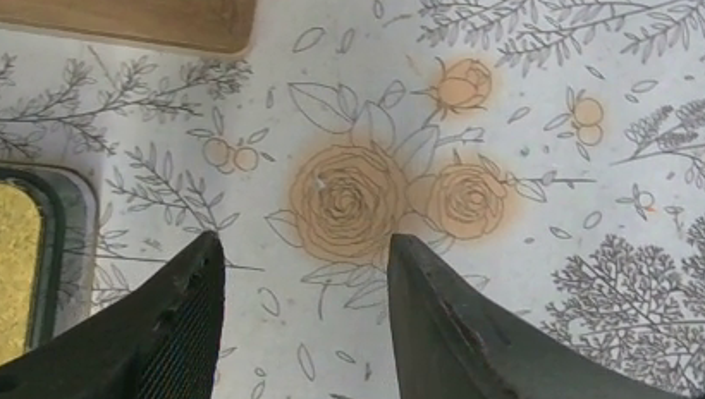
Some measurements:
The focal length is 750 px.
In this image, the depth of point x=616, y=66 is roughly 26.2 centimetres.
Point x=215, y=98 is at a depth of 25.3 centimetres.
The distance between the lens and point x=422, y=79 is 25.8 centimetres.
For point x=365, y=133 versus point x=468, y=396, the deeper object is point x=365, y=133.
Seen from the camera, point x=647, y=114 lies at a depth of 26.4 centimetres.
